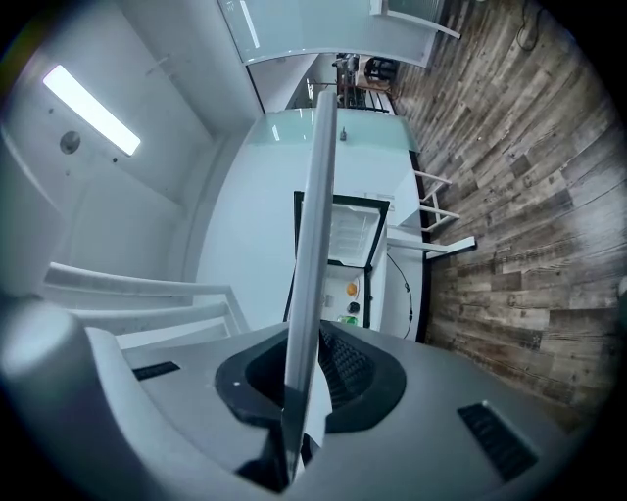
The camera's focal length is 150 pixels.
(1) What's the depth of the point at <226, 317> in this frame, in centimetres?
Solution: 128.3 centimetres
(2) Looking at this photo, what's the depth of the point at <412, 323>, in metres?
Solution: 1.117 metres
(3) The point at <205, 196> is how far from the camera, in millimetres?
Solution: 1659 millimetres
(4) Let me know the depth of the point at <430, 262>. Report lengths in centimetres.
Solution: 122.3 centimetres
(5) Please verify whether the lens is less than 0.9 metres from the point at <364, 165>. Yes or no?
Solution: No
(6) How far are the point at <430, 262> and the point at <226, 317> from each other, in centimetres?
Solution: 208.6 centimetres
